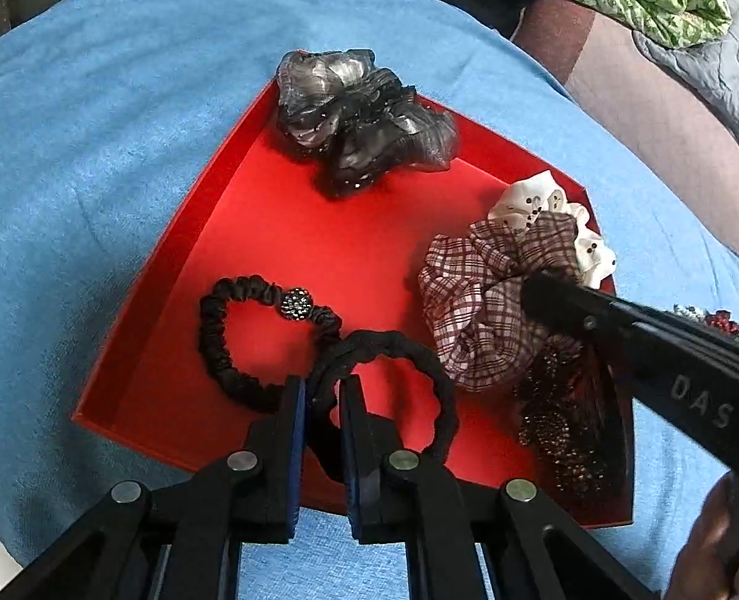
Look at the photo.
Depth check: which is nearer the camera, the red tray @ (x=264, y=222) or the white cherry-print scrunchie @ (x=537, y=199)?
The red tray
Depth check: which is nearer the camera, the grey sheer scrunchie @ (x=357, y=116) or the spot at pixel (x=320, y=573)?
The spot at pixel (x=320, y=573)
Depth check: which is nearer the camera, the plaid scrunchie @ (x=479, y=302) or the spot at pixel (x=97, y=409)?
The spot at pixel (x=97, y=409)
